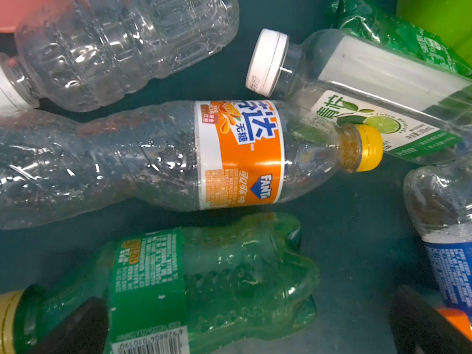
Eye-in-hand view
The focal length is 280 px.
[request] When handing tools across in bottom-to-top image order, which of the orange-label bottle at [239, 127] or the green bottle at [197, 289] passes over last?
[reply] the orange-label bottle
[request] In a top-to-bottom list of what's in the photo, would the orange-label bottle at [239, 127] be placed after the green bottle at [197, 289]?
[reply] no
